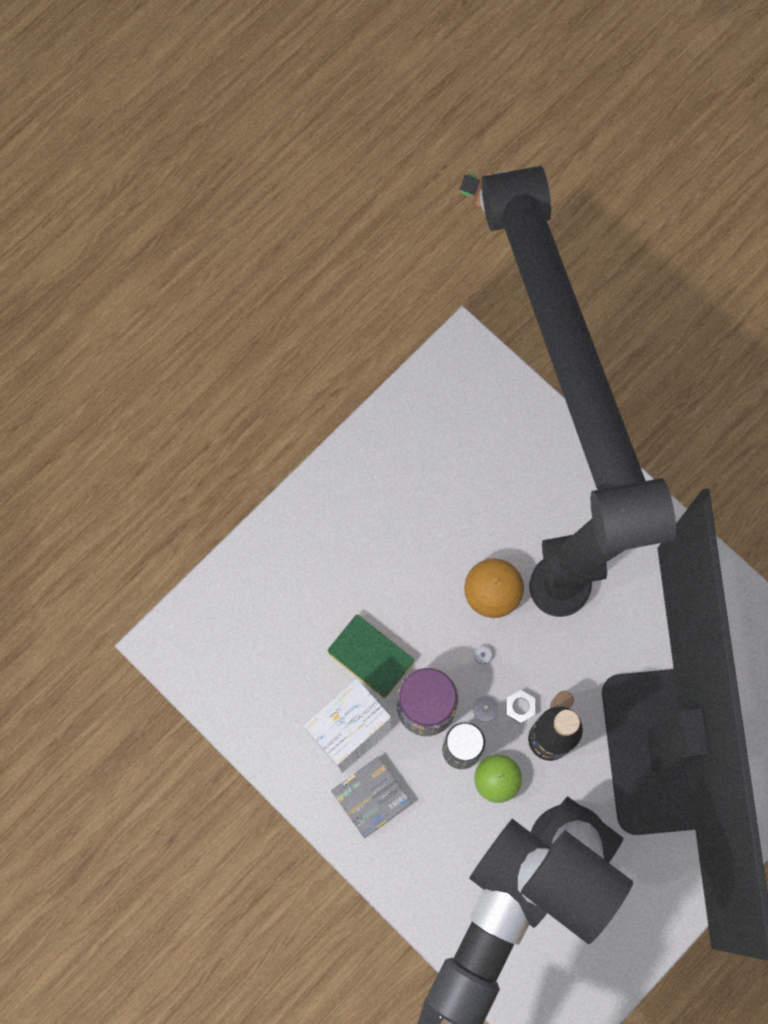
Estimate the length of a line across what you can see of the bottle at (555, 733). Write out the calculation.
True span ≈ 5.7 cm
Endpoints: (539, 717), (571, 749)
Span in pixels = √((571 − 539)² + (749 − 717)²) = 45 px
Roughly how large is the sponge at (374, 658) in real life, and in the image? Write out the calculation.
True span ≈ 10.5 cm
Endpoints: (341, 632), (400, 679)
Span in pixels = √((400 − 341)² + (679 − 632)²) = 75 px
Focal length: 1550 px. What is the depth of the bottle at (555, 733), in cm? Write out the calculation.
Distance from the camera = focal length × true span / span in pixels = 1550 × 5.7 / 45 = 196.3 cm
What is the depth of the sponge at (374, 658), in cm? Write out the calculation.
Distance from the camera = focal length × true span / span in pixels = 1550 × 10.5 / 75 = 217.0 cm
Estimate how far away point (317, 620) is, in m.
2.186
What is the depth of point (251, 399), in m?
2.906
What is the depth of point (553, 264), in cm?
174.7
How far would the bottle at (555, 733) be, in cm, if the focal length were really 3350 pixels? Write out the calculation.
Distance from the camera = focal length × true span / span in pixels = 3350 × 5.7 / 45 = 424.3 cm
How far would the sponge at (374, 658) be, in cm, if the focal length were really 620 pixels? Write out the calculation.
Distance from the camera = focal length × true span / span in pixels = 620 × 10.5 / 75 = 86.8 cm
